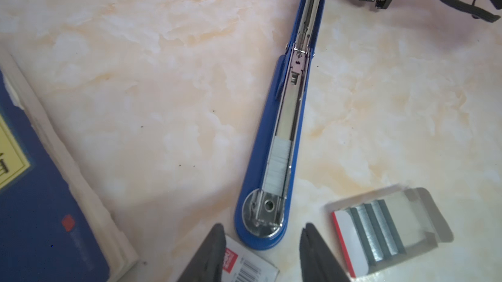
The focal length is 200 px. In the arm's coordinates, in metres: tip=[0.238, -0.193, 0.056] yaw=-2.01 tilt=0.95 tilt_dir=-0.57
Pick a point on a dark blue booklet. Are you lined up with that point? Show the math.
Dark blue booklet: at (42, 259)
Spot straight below the gripper: (250, 234)
Error right in the picture ~ -0.107 m
Error up in the picture ~ -0.010 m
Picture right, in the arm's axes = (cos(yaw), sin(yaw)) = (cos(-2.01), sin(-2.01)) = (-0.425, -0.905)
Picture up, in the arm's axes = (-sin(yaw), cos(yaw)) = (0.905, -0.425)
Move = error right * picture right + error up * picture up = -0.107 * (-0.425, -0.905) + (-0.010) * (0.905, -0.425) = (0.036, 0.101) m
Goal = tip + move = (0.238, -0.193) + (0.036, 0.101) = (0.274, -0.092) m
Distance to move = sqrt(0.036**2 + 0.101**2) = 0.107 m
Lined up (within 0.02 m)? 0.107 >= 0.02, so no
